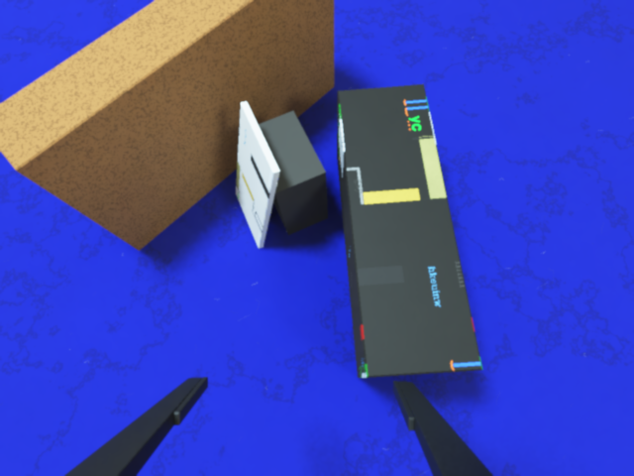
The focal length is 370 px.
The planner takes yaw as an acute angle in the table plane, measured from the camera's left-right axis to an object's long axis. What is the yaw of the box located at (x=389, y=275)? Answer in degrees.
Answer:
86°
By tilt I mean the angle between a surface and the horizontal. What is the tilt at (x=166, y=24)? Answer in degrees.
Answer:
0°
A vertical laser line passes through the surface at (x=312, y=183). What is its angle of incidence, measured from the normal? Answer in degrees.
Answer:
89°
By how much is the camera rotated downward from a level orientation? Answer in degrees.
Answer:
69°
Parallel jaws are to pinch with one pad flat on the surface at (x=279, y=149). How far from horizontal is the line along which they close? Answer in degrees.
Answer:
90°
